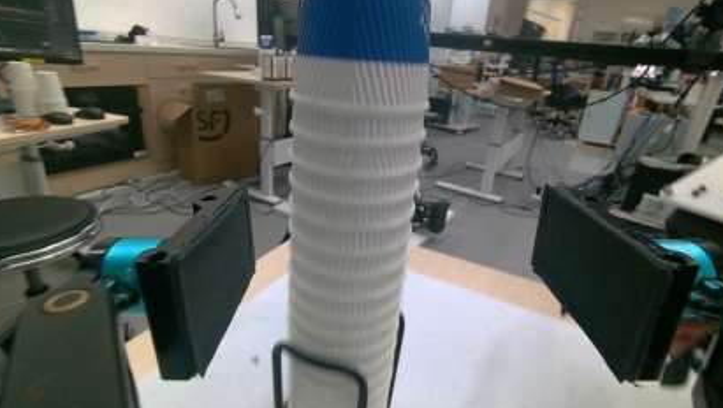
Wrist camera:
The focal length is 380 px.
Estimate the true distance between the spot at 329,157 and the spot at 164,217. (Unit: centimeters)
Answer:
~212.7 cm
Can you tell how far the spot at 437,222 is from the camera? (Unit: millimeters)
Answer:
~2125 mm
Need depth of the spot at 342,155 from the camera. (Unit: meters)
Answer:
~0.192 m
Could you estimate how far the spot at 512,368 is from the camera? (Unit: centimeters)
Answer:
~41.9 cm
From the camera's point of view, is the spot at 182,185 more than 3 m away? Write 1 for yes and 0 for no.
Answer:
0
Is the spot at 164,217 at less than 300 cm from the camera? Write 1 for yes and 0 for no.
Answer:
1
